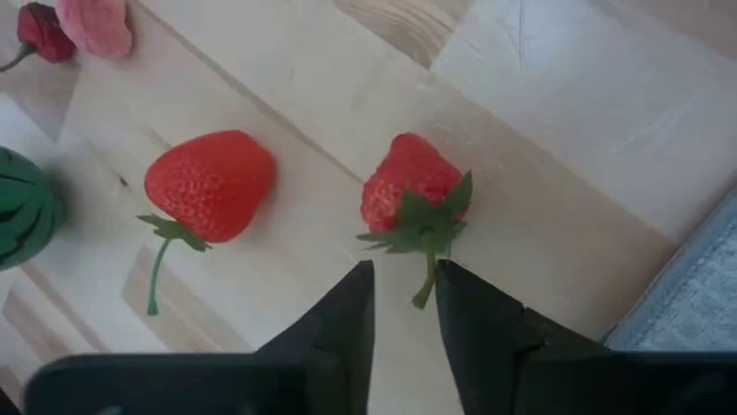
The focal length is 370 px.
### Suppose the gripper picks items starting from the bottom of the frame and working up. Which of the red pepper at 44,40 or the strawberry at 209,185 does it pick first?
the strawberry

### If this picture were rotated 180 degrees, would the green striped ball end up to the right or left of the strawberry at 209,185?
right

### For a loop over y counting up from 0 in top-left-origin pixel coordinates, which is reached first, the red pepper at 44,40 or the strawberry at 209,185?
the red pepper

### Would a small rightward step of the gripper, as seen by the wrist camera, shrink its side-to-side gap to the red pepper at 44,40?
no

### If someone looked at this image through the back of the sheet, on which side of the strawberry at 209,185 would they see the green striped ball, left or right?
right

